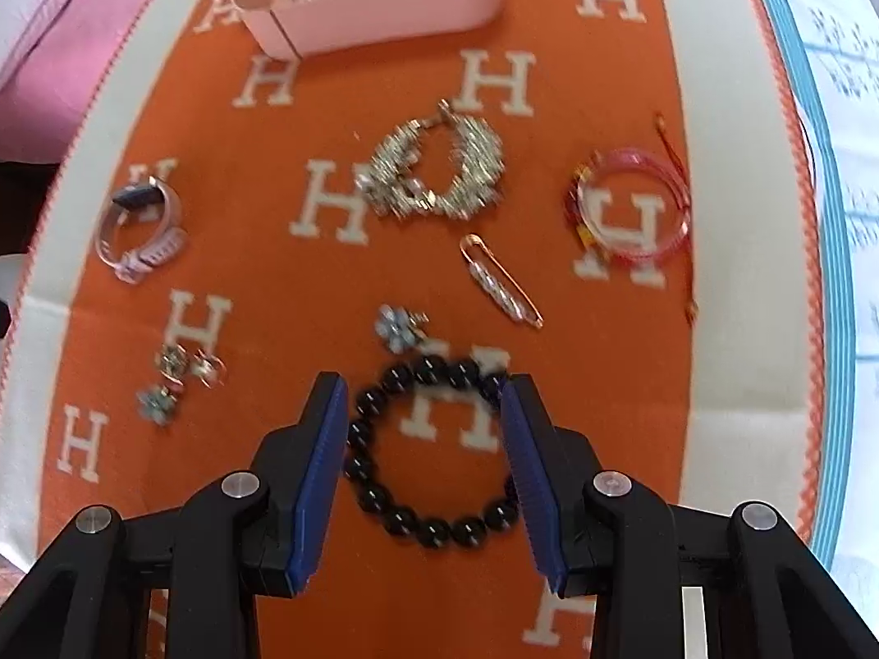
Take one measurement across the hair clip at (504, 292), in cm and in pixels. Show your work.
Real size ≈ 5.6 cm
Endpoints: (461, 239), (533, 327)
Size in the image = sqrt((533 - 461)^2 + (327 - 239)^2) = 114 px
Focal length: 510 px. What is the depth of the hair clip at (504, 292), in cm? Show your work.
Depth = focal length * real size / size in the image = 510 * 5.6 / 114 = 25.1 cm
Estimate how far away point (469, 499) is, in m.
0.213
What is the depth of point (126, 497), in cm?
24.3
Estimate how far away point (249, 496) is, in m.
0.073
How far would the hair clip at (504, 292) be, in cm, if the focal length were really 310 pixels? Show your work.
Depth = focal length * real size / size in the image = 310 * 5.6 / 114 = 15.2 cm
